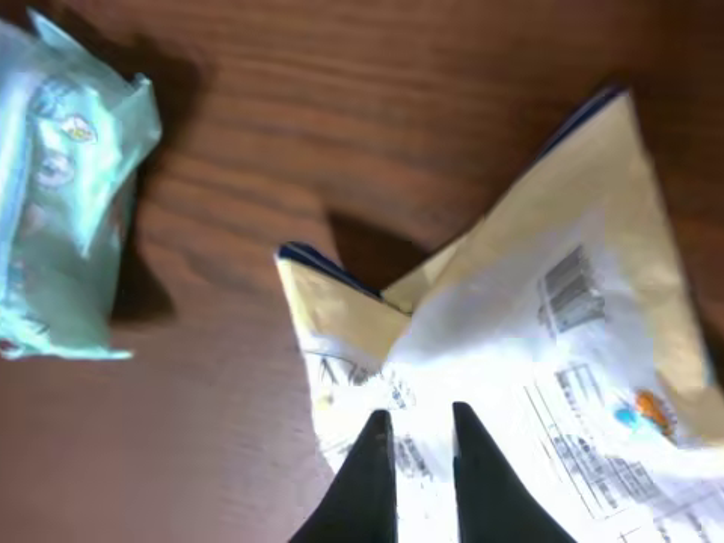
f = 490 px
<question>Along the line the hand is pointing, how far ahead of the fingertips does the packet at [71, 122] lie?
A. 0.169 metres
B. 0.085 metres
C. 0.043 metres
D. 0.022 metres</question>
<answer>B</answer>
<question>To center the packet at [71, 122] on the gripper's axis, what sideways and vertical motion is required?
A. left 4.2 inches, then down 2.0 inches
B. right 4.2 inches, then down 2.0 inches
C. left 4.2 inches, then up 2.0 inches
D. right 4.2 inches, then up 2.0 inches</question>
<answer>C</answer>
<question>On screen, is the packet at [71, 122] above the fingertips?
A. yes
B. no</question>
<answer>A</answer>
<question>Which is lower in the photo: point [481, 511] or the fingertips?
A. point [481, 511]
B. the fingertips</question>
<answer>A</answer>
